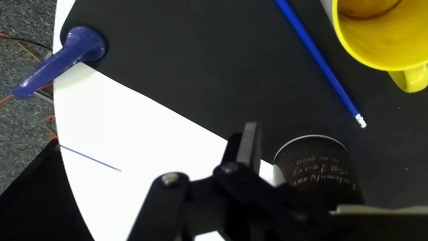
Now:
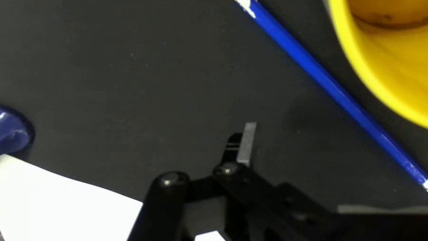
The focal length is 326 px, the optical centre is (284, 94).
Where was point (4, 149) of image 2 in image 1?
[84, 58]
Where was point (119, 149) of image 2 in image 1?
[165, 69]
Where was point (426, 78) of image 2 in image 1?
[364, 44]
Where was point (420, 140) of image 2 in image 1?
[357, 88]
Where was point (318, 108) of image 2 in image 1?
[301, 60]
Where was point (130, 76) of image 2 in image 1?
[187, 21]
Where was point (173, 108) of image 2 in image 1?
[210, 47]
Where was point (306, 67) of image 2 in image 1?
[299, 33]
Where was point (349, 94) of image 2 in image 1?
[321, 53]
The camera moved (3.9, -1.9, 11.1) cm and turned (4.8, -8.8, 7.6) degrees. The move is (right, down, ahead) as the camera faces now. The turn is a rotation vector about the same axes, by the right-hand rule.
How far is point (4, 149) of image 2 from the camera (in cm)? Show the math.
Same point in image 1: (84, 58)
Lens distortion: small
Without the rotation = (84, 58) rotated by (-4.8, 8.8, -7.6) degrees = (147, 109)
Disparity in x = 147 − 4 = 143 px
Pixels from centre = 147 − 284 = -137 px
Depth = (focal length × move right − pixels from centre × move ahead) ÷ disparity = (326 × 3.9 − (-137) × 11.1) ÷ 143 = (1271.4 − (-1520.7)) ÷ 143 = 2792.1 ÷ 143 = 19.5 cm
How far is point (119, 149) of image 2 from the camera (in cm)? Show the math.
Same point in image 1: (165, 69)
Lens distortion: small
Without the rotation = (165, 69) rotated by (-4.8, 8.8, -7.6) degrees = (219, 109)
Disparity in x = 219 − 119 = 100 px
Pixels from centre = 219 − 284 = -65 px
Depth = (focal length × move right − pixels from centre × move ahead) ÷ disparity = (326 × 3.9 − (-65) × 11.1) ÷ 100 = (1271.4 − (-721.5)) ÷ 100 = 1992.9 ÷ 100 = 19.9 cm
